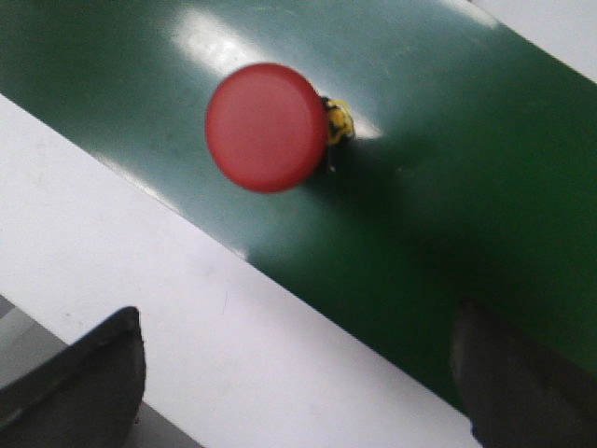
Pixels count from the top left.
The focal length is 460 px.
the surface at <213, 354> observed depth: 30.7cm.
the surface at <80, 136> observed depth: 22.6cm.
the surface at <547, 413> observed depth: 7.6cm.
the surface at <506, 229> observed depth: 20.2cm.
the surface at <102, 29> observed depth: 21.9cm.
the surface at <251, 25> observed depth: 20.8cm.
